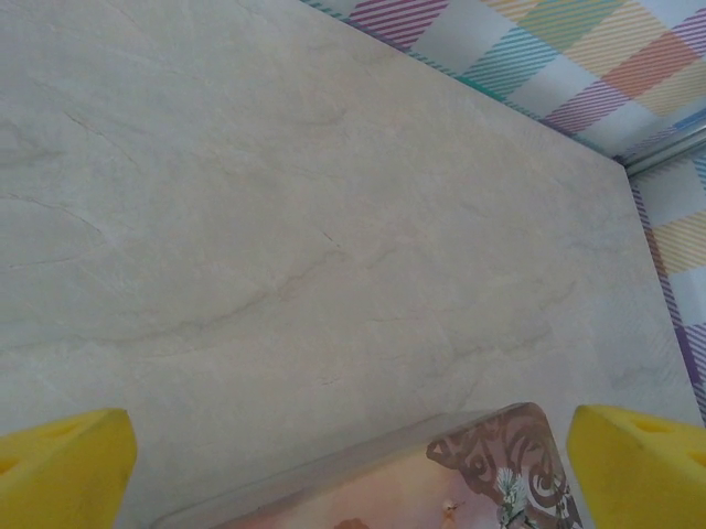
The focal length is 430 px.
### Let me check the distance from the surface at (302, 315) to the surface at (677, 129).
Approximately 74.5 cm.

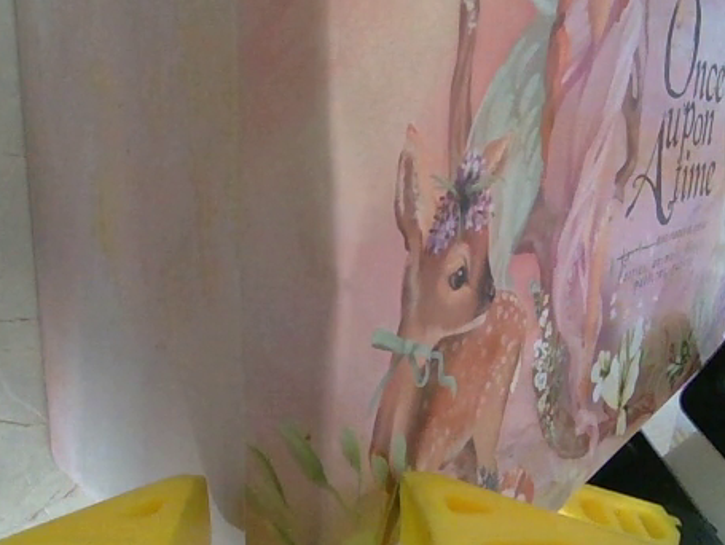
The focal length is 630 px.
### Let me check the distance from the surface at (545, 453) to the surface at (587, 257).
Approximately 4.2 cm.

